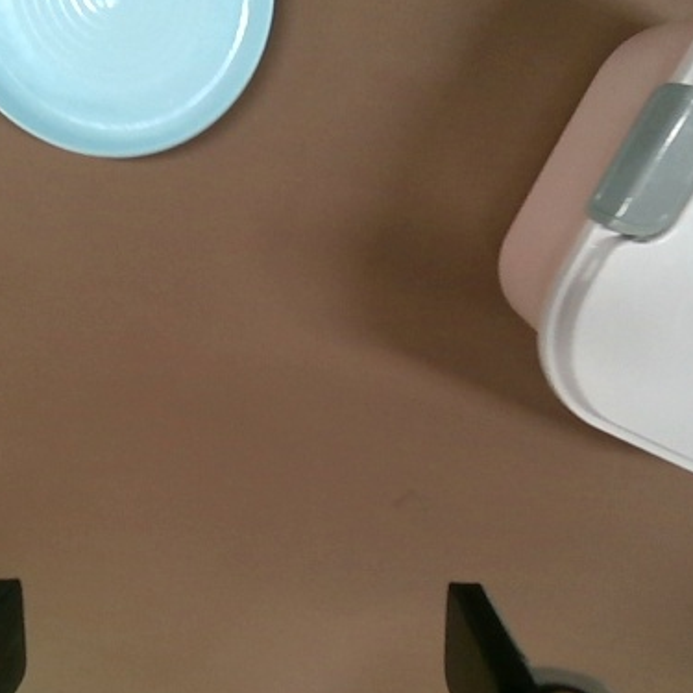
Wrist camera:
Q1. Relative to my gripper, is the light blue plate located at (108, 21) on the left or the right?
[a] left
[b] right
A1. a

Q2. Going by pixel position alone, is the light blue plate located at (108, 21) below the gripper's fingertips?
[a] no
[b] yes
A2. a

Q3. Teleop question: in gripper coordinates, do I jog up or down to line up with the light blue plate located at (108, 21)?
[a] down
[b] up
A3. b

